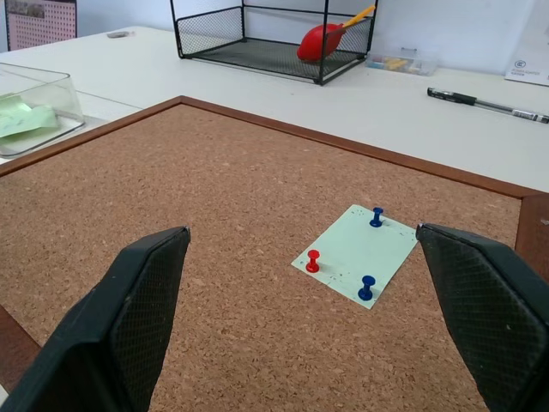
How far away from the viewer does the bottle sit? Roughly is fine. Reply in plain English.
This photo doesn't show any bottle.
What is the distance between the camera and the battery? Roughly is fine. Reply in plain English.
No battery in view, so I can't say.
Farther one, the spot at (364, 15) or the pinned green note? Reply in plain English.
Of the spot at (364, 15) and the pinned green note, the more distant from the viewpoint is the spot at (364, 15).
